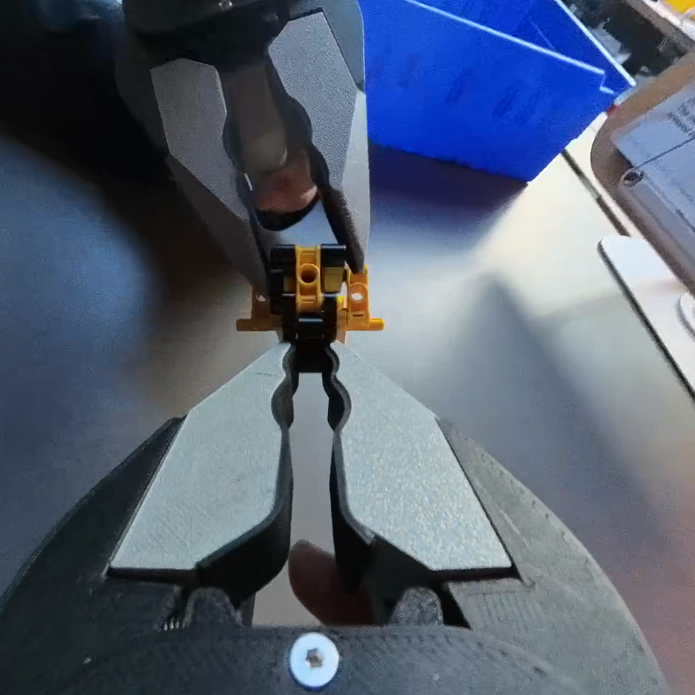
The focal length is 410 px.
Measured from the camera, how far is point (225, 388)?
0.338 feet

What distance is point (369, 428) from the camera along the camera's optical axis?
9.3cm

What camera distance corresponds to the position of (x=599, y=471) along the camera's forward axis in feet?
0.848

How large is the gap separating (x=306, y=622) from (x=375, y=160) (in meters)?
0.356

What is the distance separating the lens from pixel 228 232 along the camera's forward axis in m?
0.138

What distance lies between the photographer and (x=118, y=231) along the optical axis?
0.763ft

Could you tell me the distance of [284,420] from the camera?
0.106 m

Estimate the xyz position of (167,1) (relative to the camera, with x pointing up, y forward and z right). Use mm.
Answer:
(132, 163, -71)

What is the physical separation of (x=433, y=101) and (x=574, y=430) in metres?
0.283

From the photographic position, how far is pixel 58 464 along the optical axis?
153mm

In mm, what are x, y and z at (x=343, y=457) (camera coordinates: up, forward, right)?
(-24, 83, -1)

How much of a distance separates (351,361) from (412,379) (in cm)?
13.5

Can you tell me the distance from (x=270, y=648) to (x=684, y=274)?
1.203 feet

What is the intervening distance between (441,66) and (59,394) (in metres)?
0.350

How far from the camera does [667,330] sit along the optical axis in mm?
376

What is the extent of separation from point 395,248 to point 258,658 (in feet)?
0.966

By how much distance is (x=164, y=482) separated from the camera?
2.90 inches

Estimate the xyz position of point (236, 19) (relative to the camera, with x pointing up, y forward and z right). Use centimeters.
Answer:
(12.4, 16.4, -4.4)
